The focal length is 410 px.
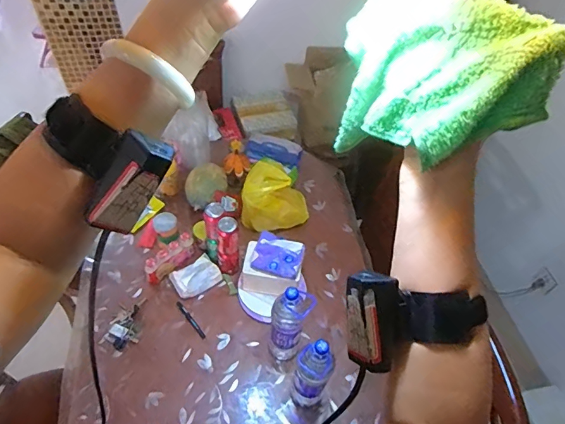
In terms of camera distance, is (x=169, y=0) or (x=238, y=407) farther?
(x=238, y=407)

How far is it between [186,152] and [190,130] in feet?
0.32

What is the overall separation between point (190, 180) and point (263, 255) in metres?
0.41

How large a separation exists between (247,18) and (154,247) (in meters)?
1.15

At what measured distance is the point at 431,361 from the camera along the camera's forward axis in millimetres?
289

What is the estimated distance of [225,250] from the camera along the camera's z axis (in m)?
1.22

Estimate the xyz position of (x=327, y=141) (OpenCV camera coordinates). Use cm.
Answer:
(23.1, -36.4, 213.3)

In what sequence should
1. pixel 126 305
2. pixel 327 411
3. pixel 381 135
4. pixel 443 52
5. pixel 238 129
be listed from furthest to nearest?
pixel 238 129 → pixel 126 305 → pixel 327 411 → pixel 381 135 → pixel 443 52

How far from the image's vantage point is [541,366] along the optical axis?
5.512ft

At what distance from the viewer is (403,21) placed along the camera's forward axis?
32.5 cm

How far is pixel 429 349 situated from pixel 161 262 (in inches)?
41.23

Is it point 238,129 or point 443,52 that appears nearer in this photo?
point 443,52

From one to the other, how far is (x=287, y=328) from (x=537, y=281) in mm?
1335

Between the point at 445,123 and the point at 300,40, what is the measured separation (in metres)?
1.82

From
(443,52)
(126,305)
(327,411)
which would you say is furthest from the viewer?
(126,305)

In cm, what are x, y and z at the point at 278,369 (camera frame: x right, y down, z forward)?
(-1.3, 43.5, 114.6)

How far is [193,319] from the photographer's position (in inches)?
47.36

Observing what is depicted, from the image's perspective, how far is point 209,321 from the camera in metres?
1.22

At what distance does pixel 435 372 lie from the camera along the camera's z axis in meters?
0.28

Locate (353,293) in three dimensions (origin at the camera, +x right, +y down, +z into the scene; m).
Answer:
(0.051, 0.058, 0.295)

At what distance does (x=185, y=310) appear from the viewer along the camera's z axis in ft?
3.95

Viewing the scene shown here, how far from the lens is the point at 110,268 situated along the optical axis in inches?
50.32

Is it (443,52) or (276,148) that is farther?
(276,148)
